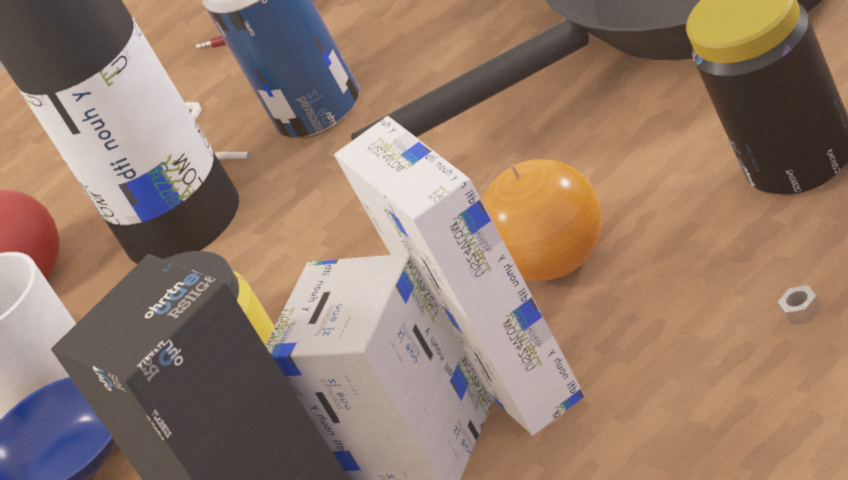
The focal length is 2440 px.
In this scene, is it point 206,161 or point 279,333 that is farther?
point 206,161

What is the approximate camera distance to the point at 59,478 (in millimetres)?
1515

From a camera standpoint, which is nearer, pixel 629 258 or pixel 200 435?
pixel 200 435

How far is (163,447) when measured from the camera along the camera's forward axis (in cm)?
126.7

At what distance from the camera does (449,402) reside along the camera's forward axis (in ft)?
4.47

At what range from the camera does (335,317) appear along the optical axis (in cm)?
132.0

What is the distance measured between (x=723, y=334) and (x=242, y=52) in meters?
0.45

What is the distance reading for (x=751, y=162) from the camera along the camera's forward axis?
142.2 centimetres

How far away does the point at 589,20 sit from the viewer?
163.6cm

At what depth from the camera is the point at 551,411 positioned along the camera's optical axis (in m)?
1.37

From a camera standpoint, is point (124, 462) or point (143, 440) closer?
point (143, 440)

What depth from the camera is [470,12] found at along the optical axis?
1.73m

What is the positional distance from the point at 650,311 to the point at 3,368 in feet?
1.41

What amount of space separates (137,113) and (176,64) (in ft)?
0.89

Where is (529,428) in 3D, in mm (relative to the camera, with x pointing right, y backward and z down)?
(59, -1364, 106)

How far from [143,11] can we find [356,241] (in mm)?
439

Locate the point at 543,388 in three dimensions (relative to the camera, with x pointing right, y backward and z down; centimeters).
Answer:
(6.7, -135.8, 8.3)
